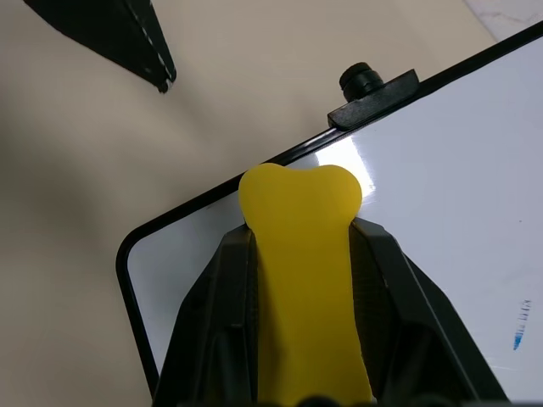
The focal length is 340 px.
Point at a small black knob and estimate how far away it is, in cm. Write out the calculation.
Pixel: (364, 80)
Endpoints: (342, 90), (375, 71)
Size in the image = sqrt((375 - 342)^2 + (90 - 71)^2) = 38 px
Physical size: about 1.2 cm
Distance = focal length * physical size / size in the image = 340 * 1.2 / 38 = 10.7 cm
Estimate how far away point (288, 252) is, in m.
0.092
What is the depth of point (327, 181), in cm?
9.4
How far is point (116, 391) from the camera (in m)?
0.105
